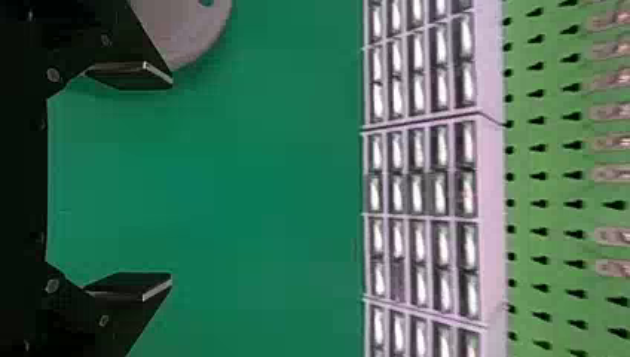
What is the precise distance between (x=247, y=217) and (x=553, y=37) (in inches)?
23.97

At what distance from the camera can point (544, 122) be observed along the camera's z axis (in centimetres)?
56.7

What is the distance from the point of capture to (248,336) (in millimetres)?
447

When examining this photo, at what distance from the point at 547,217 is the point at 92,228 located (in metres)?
0.68

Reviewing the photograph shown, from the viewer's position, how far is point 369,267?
626mm

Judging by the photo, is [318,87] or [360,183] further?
[360,183]

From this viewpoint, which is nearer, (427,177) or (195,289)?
(195,289)

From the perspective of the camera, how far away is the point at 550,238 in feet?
1.83

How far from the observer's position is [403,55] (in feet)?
1.94

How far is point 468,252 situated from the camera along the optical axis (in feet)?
1.65

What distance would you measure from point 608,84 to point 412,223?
15.09 inches

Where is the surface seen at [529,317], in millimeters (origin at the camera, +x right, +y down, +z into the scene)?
(386, 246, 575)

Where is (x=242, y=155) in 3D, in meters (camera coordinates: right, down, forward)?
(-0.103, -0.037, 0.451)

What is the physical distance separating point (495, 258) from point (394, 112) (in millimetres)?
313

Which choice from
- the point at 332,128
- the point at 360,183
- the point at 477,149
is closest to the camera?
the point at 477,149

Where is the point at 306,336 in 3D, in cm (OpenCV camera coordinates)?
(-1.6, 25.4, 52.4)

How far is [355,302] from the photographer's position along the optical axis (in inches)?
24.33

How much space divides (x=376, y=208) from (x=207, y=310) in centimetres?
34.6

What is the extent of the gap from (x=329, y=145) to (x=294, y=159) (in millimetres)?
87

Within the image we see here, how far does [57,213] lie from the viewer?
1.015 ft

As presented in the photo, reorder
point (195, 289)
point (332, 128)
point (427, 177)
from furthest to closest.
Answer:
1. point (332, 128)
2. point (427, 177)
3. point (195, 289)

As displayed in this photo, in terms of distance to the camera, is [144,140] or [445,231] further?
[445,231]

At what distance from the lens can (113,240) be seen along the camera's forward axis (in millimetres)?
339
